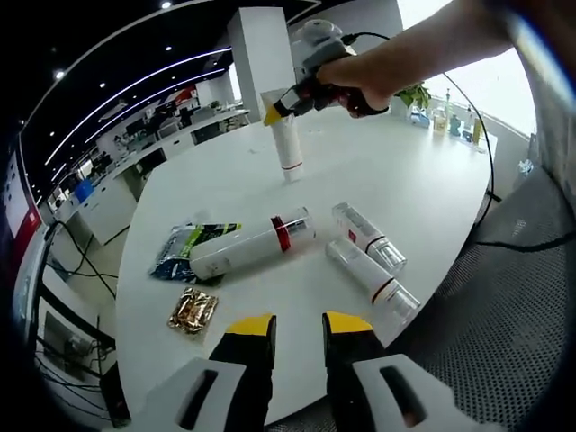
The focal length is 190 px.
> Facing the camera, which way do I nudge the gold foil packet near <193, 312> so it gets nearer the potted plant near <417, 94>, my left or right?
left
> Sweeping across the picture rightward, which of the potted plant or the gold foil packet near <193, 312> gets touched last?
the potted plant
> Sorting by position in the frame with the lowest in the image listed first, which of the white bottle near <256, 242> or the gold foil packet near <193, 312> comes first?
the gold foil packet
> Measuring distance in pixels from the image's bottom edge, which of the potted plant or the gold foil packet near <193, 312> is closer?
the gold foil packet
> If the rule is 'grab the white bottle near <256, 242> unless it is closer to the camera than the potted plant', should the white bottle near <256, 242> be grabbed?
no
